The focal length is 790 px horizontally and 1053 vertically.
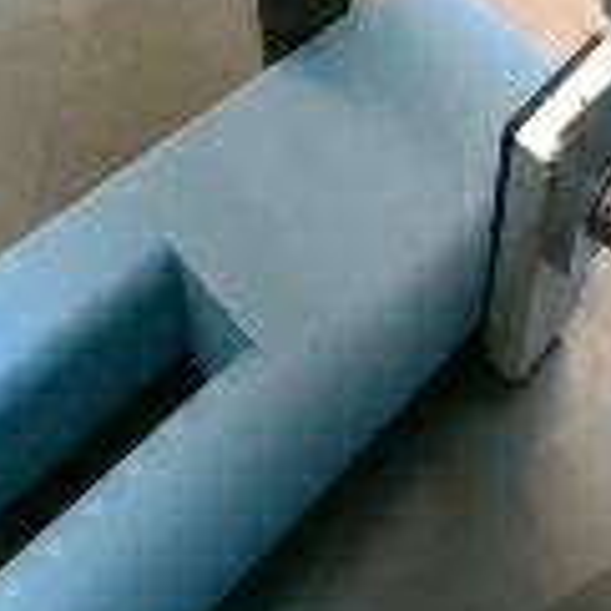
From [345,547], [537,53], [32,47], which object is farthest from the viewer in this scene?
[32,47]

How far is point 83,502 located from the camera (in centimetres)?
10.9

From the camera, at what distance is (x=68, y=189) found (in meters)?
0.16

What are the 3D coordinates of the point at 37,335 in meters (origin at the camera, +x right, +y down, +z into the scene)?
(-0.040, 0.004, 0.122)

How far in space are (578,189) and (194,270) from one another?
0.196 feet

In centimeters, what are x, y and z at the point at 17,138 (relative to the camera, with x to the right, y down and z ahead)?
(-6.1, -2.6, 17.3)

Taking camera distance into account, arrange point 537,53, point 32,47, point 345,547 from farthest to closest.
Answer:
point 32,47
point 537,53
point 345,547

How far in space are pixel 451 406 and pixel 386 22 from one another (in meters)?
0.06

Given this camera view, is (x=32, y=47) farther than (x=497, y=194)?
Yes

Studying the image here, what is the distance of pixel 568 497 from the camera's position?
0.12 meters

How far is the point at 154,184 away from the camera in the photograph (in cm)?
13.7

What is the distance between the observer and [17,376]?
4.72 inches

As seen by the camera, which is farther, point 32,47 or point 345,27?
point 32,47

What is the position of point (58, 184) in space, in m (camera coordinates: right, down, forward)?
(-0.050, -0.018, 0.165)

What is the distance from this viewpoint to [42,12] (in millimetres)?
195

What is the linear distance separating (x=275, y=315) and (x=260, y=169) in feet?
0.08

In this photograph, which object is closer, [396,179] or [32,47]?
[396,179]

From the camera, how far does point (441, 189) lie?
134 mm

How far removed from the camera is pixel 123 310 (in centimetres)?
12.7

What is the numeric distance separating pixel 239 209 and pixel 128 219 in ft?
0.06

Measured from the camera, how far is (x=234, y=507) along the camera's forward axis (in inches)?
4.36

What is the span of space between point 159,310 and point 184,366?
10 mm
